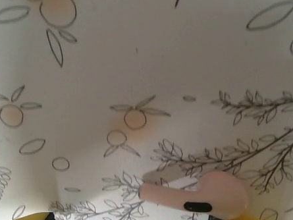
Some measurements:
**From the camera, how far is the white cloth near <115, 46>? Tell me briefly.**
The white cloth near <115, 46> appears at a camera distance of 70 millimeters.

**From the camera, how far is pixel <107, 13>? Tell me briefly.**
Pixel <107, 13> appears at a camera distance of 67 millimeters.

**From the camera, how far is pixel <145, 217>? Tell me briefly.**
Pixel <145, 217> appears at a camera distance of 93 millimeters.

